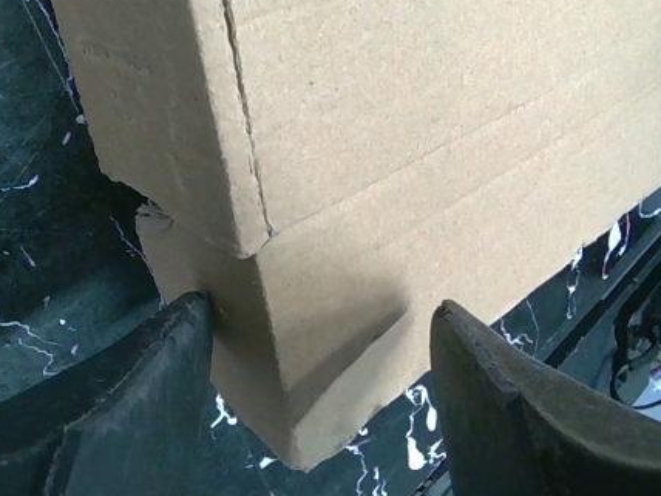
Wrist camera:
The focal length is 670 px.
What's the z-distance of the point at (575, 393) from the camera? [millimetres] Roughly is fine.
Around 91 mm.
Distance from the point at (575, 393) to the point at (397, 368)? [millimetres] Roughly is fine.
About 69 mm apart.
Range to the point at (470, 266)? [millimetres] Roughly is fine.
Close to 165 mm.
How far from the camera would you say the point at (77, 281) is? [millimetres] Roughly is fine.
166 mm from the camera.
